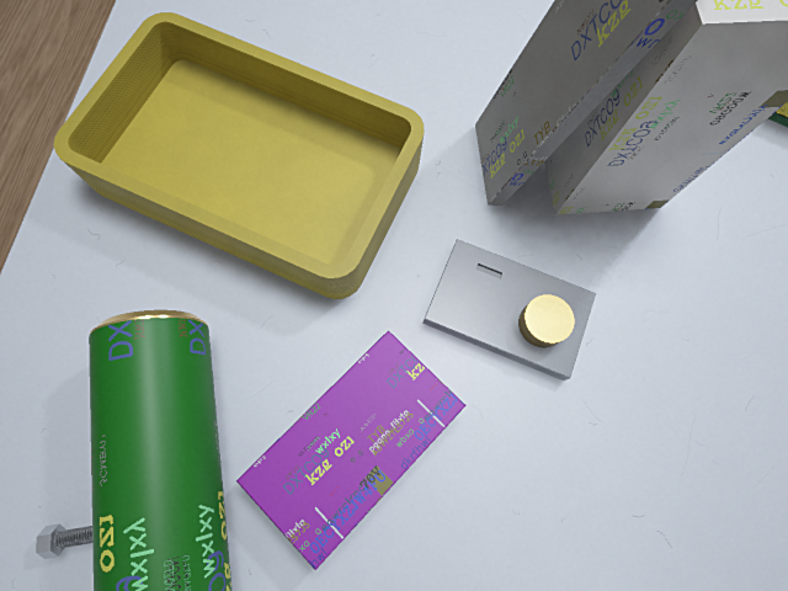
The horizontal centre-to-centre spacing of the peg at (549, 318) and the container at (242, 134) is 190 millimetres.
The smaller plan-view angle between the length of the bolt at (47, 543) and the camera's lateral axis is 9°.
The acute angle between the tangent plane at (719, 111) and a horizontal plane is 90°.
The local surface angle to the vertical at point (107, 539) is 63°.
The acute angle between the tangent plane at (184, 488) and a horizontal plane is 42°.
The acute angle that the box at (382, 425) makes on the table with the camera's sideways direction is 46°.
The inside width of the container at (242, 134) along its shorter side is 95 millimetres.
